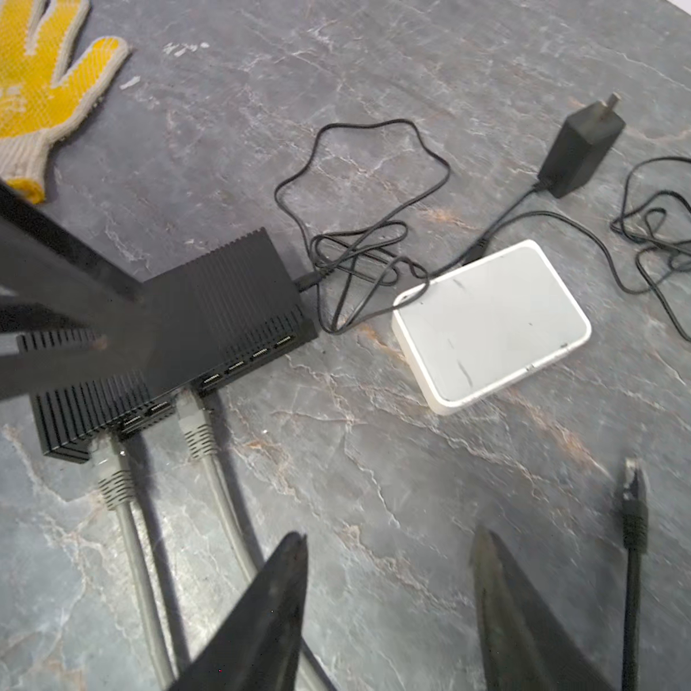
1. To set a sponge in the opposite half of the image from the switch at 225,293, should the robot put it in the right or left half?
Right.
2. Which way should I slide the crop box to centre the switch at 225,293, left or right?
Left.
3. After applying np.flipud to the image, which would appear higher, the glove at 3,89 or the switch at 225,293?
The switch.
